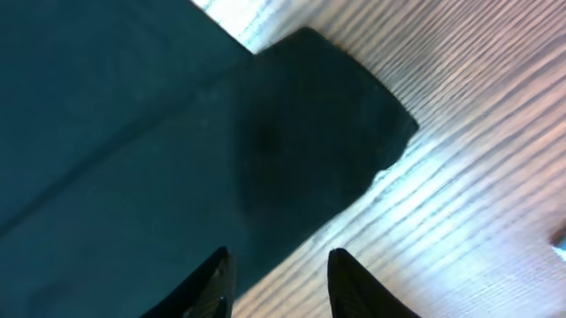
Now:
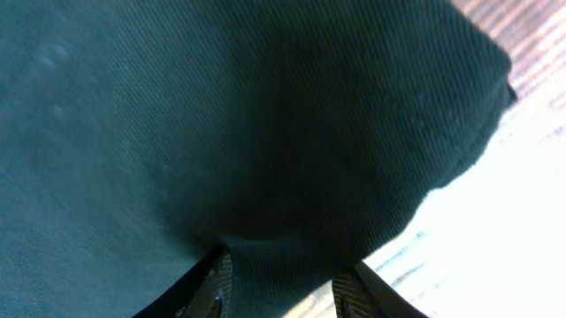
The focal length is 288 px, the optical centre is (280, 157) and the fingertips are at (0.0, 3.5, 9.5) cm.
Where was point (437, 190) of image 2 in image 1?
[382, 171]
